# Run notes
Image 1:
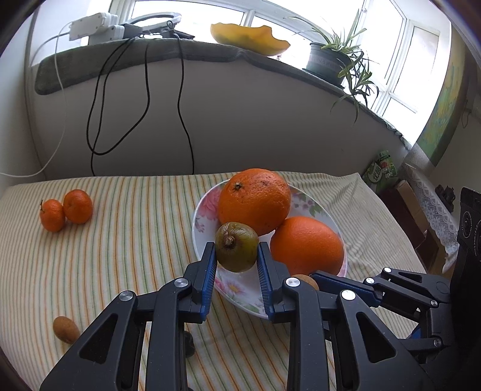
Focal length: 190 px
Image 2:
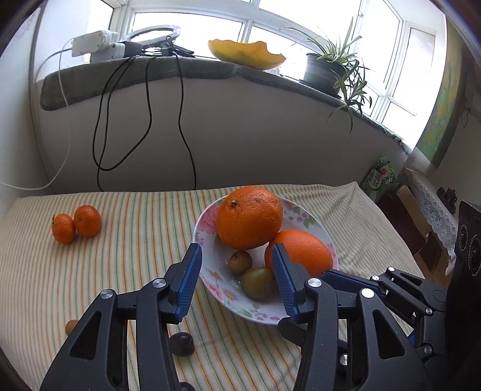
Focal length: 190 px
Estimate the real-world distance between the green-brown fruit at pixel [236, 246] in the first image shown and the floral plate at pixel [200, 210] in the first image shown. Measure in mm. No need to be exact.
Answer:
84 mm
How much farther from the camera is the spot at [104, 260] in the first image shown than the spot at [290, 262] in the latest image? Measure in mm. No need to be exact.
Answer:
45 mm
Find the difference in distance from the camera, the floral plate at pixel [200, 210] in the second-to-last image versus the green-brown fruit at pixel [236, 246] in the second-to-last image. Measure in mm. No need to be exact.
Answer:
75 mm
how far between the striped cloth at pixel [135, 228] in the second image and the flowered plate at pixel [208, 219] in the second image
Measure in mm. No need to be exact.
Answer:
95 mm
